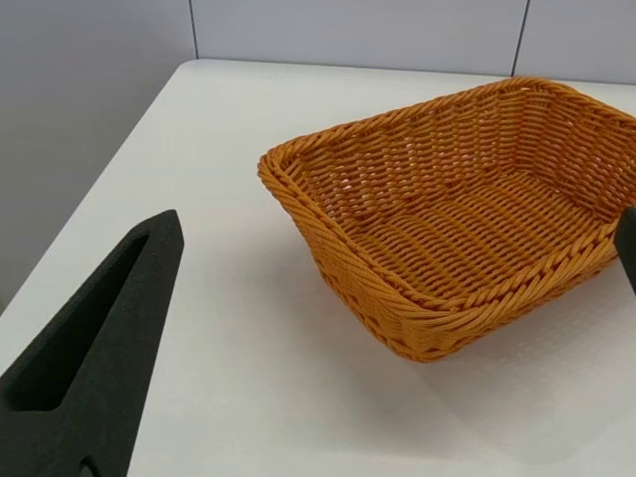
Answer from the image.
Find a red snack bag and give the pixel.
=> No red snack bag in view, so I can't say.
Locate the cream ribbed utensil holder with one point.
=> I can't find the cream ribbed utensil holder in this picture.
